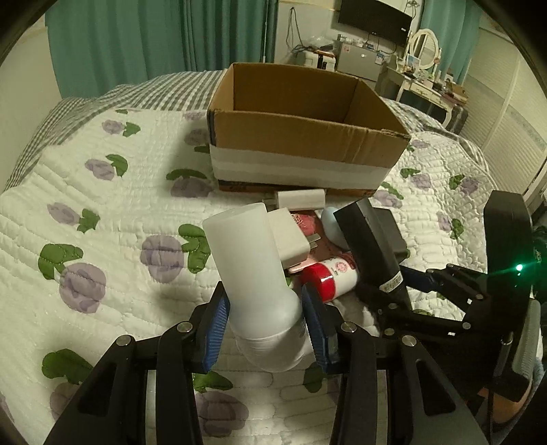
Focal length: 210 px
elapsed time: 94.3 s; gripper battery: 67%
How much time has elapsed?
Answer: The elapsed time is 94.3 seconds.
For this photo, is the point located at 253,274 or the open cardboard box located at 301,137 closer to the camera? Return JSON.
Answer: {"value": "point located at 253,274"}
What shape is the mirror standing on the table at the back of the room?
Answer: Oval
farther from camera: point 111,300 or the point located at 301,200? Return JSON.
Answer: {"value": "point located at 301,200"}
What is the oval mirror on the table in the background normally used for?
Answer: It is normally used for looking at your own reflection, such as when grooming or putting on makeup.
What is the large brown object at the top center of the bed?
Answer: It is an open cardboard box.
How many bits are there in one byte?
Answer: Eight bits
